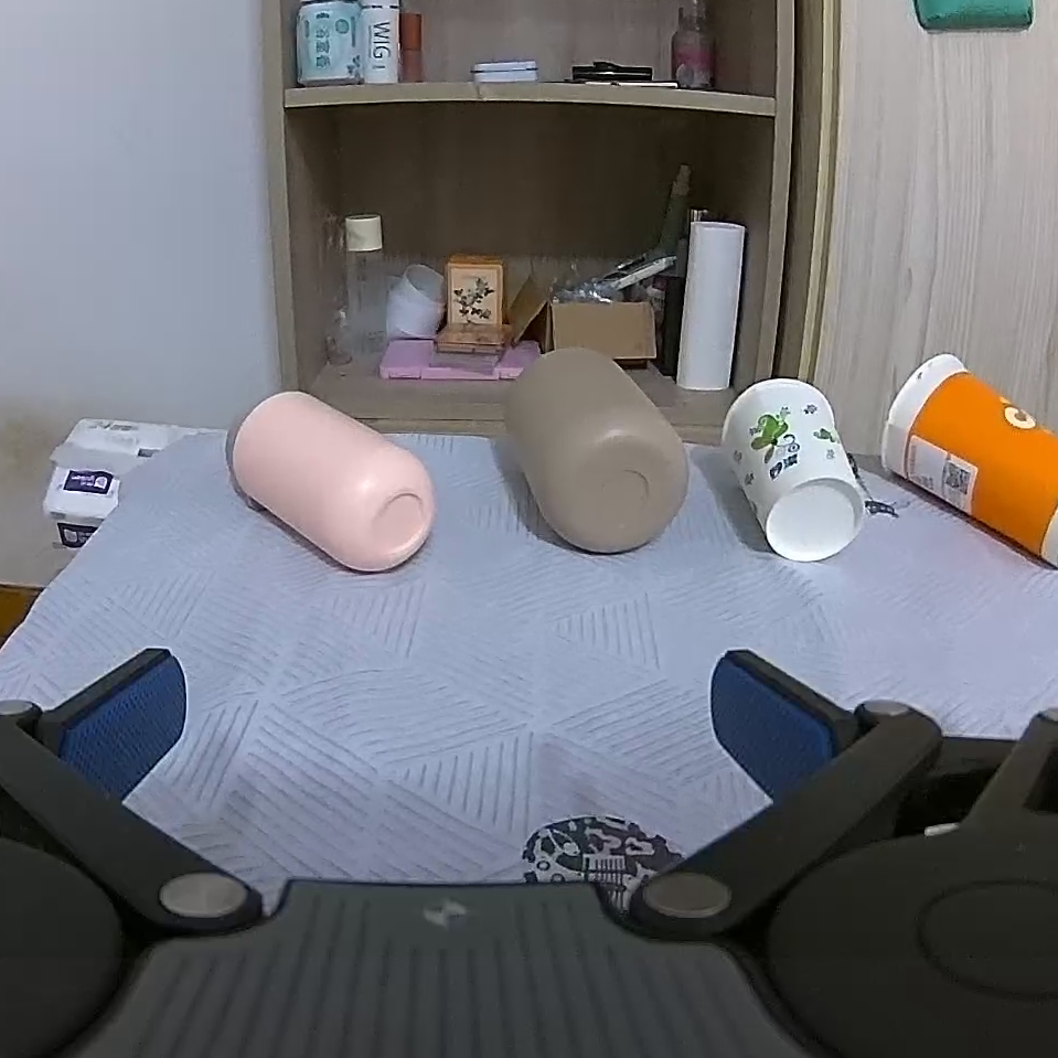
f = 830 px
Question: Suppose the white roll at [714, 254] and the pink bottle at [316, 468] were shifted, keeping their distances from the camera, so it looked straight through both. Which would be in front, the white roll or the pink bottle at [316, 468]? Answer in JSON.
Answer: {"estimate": "the pink bottle"}

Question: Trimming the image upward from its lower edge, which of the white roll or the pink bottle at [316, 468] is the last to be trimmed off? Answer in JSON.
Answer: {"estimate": "the white roll"}

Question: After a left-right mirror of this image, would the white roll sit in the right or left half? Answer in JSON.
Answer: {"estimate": "left"}

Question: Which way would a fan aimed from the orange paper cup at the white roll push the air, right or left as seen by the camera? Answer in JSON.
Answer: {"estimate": "left"}

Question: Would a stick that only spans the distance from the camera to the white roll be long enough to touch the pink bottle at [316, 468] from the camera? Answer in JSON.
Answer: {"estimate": "yes"}

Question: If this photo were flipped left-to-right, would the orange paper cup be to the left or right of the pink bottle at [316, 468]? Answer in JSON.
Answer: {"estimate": "left"}

